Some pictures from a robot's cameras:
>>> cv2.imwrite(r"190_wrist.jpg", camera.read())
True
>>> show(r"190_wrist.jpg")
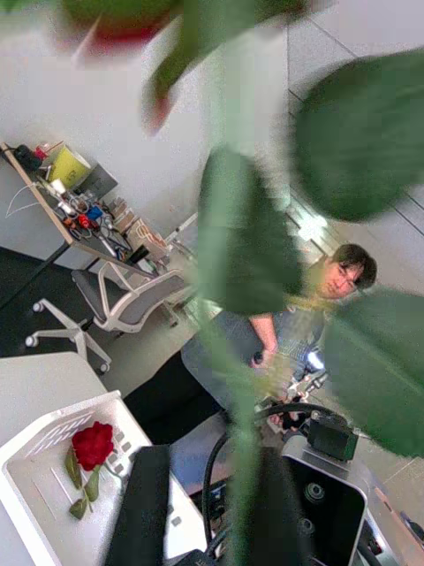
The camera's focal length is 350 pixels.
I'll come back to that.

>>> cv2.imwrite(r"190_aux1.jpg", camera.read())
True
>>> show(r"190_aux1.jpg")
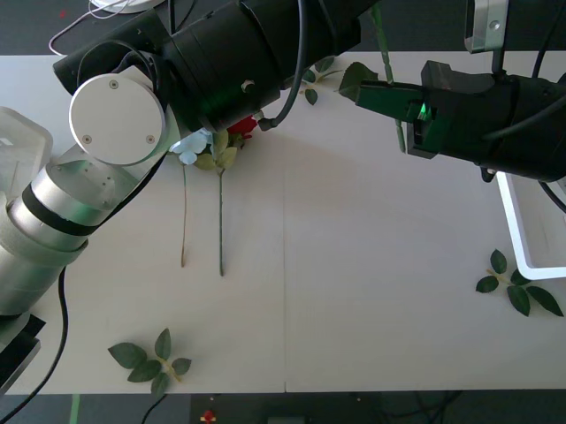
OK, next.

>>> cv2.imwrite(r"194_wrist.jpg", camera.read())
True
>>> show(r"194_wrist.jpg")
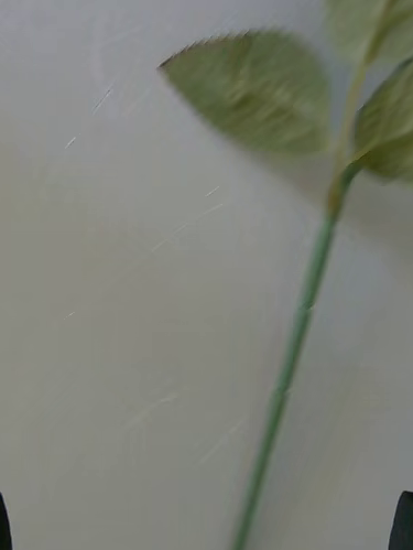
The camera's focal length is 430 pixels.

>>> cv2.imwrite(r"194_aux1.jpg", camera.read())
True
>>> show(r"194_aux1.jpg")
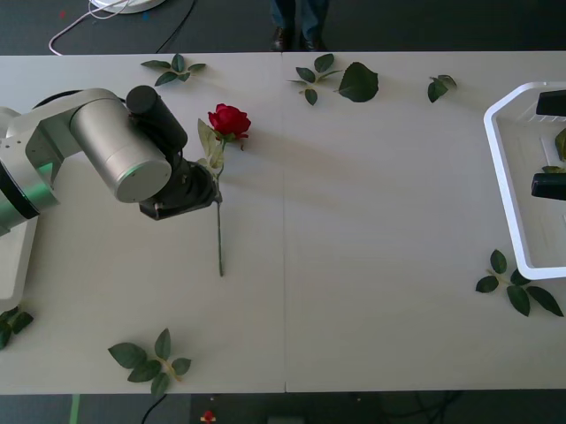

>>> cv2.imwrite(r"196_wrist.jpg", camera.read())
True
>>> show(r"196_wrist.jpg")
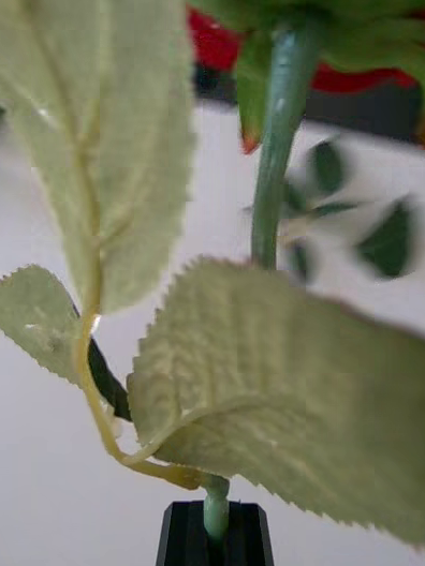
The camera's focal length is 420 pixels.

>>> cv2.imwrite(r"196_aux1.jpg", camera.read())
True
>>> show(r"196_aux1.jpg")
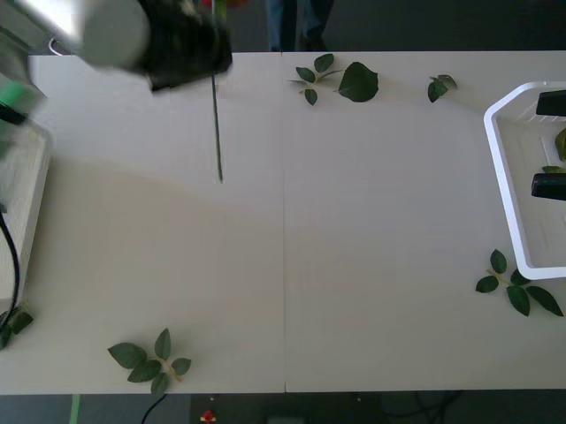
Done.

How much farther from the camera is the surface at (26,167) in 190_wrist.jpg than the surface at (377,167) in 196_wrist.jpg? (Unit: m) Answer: 1.48
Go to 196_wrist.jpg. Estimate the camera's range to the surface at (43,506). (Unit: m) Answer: 0.30
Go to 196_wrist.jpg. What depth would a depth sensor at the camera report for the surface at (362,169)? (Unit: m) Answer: 0.46
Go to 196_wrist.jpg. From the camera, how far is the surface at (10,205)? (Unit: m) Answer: 0.32
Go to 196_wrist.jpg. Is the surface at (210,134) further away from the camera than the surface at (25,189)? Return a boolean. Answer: true
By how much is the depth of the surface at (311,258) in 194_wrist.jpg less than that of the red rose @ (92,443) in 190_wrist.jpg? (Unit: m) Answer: 0.49
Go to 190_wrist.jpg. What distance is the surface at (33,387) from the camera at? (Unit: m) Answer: 0.73
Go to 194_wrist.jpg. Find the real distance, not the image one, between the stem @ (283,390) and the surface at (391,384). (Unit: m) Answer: 0.05
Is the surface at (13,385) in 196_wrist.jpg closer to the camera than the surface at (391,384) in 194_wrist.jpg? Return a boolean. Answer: false
